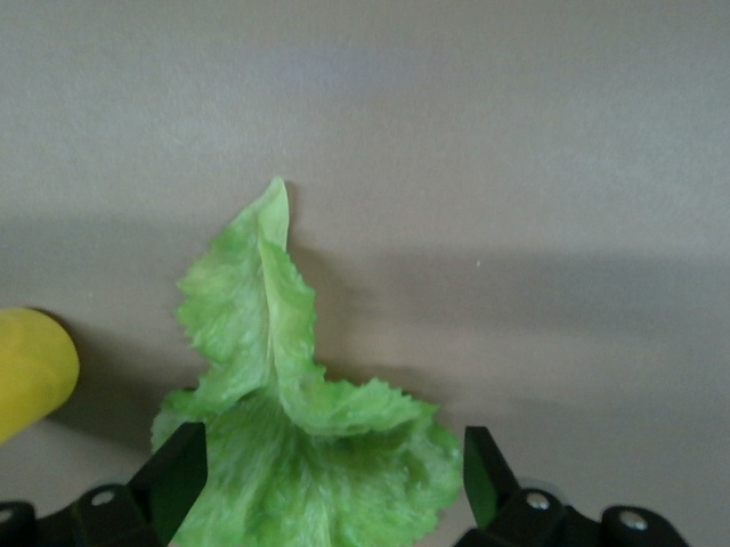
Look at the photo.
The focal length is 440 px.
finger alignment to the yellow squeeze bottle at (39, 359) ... left 4.4 inches / up 1.1 inches
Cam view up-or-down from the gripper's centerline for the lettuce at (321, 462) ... down
